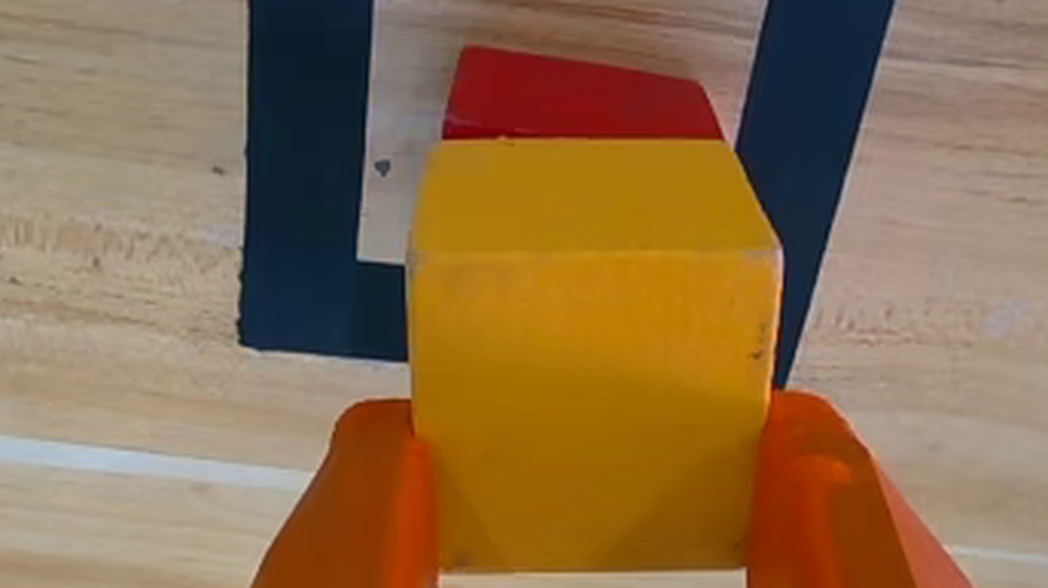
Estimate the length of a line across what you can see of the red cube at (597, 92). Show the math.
Real span ≈ 4.1 cm
Edges: (452, 92), (705, 92)
Apparent span = 705 - 452 = 253 px
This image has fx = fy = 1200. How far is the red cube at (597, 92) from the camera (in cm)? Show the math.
Depth = focal length · real span / apparent span = 1200 · 4.1 / 253 = 19.4 cm
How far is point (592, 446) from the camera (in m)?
0.14
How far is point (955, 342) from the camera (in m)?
0.22
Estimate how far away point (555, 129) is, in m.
0.17
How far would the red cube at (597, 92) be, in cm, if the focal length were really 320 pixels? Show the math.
Depth = focal length · real span / apparent span = 320 · 4.1 / 253 = 5.2 cm
